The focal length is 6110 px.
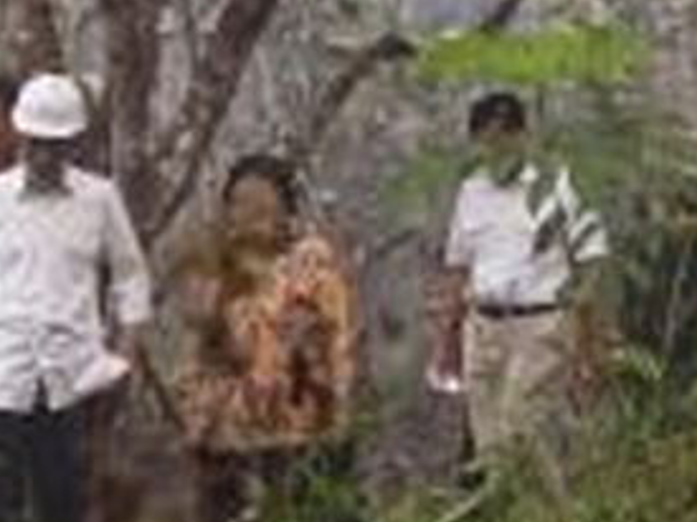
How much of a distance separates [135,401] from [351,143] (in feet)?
52.8

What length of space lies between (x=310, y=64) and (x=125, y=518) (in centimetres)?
2494

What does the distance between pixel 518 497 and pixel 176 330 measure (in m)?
8.01

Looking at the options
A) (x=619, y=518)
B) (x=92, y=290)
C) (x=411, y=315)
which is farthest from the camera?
(x=411, y=315)

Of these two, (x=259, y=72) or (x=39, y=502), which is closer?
(x=39, y=502)

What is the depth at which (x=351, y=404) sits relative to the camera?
1571 centimetres

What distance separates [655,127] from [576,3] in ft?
68.7

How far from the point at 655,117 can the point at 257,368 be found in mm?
2263

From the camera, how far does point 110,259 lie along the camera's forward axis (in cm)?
1443

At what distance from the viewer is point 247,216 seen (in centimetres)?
1483

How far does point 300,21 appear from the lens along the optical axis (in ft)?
110

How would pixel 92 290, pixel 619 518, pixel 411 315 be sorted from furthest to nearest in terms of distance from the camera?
pixel 411 315
pixel 92 290
pixel 619 518

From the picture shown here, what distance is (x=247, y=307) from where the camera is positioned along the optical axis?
1536 cm

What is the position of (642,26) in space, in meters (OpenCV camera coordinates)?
(1.67, -1.33, 34.66)

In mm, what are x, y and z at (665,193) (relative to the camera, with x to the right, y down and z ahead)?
(699, -148, 13471)

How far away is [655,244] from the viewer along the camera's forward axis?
14.6 meters

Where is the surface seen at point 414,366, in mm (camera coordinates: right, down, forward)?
(319, 509, 29541)

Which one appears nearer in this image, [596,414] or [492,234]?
[596,414]

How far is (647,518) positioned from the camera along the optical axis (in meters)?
12.1

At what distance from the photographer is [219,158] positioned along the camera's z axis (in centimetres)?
3235

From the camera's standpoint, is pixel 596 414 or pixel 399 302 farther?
pixel 399 302

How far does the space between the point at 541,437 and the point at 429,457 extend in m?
14.4

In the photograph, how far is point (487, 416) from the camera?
16613 mm
